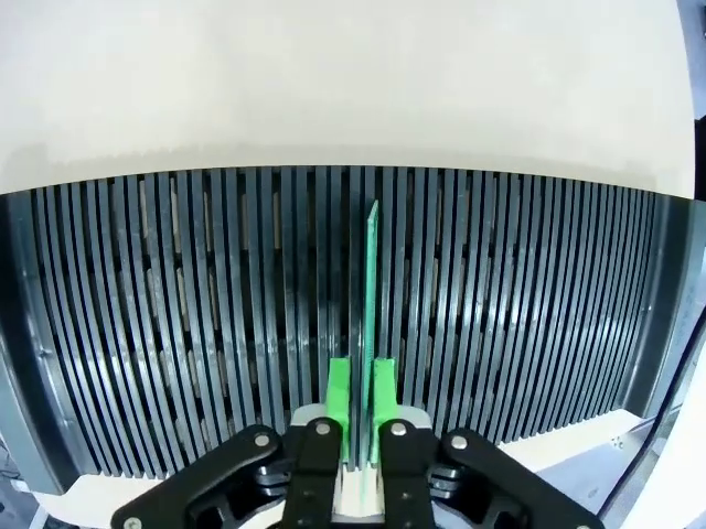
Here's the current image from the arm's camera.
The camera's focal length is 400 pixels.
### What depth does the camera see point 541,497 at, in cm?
Somewhere near 7.2 centimeters.

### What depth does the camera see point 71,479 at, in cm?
Somewhere near 17.8 centimeters.

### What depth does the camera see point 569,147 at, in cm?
Somewhere near 22.2 centimeters.

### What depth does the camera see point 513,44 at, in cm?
Somewhere near 19.7 centimeters.

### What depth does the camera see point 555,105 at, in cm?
Somewhere near 21.3 centimeters.

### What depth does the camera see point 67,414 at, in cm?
Somewhere near 17.9 centimeters.

